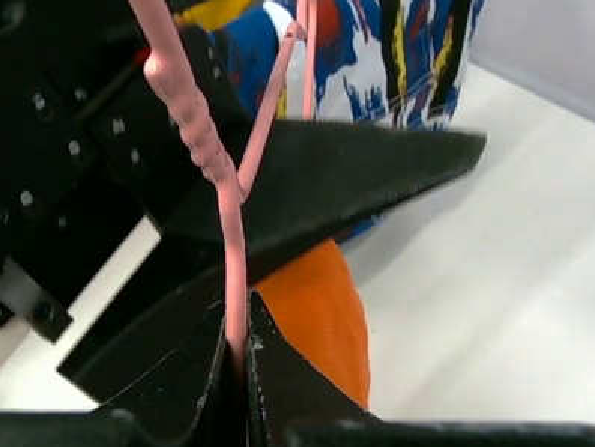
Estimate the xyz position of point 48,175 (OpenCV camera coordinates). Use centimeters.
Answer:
(-6.1, -1.2, 14.0)

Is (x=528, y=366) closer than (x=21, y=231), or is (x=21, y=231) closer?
(x=21, y=231)

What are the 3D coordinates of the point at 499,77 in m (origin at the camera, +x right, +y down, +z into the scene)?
(0.257, -0.186, 0.771)

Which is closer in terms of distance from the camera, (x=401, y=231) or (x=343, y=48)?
(x=343, y=48)

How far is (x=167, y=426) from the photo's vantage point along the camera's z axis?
68 mm

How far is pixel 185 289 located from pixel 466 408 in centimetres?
44.0

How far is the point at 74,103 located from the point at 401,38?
35.4cm

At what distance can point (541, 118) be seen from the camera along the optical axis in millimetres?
723

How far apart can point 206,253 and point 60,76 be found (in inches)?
2.27

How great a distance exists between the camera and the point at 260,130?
7.27 inches

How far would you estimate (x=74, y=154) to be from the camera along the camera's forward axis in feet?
0.473

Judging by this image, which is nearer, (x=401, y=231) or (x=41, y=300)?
(x=41, y=300)

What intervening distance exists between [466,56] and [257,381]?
47.2 cm

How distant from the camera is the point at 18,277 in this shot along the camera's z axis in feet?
0.478

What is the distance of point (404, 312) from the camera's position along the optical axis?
1.931 ft

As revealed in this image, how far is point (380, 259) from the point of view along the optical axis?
62.7 centimetres

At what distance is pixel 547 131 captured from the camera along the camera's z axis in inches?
27.90

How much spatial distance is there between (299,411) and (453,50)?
1.539 ft

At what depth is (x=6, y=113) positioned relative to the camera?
0.128 metres

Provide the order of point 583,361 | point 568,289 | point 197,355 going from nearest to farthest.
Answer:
point 197,355
point 583,361
point 568,289

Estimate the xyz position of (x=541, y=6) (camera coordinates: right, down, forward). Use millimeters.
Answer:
(278, -247, 690)

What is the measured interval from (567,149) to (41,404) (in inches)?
24.81

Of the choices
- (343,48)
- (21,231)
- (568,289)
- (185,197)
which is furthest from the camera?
(568,289)
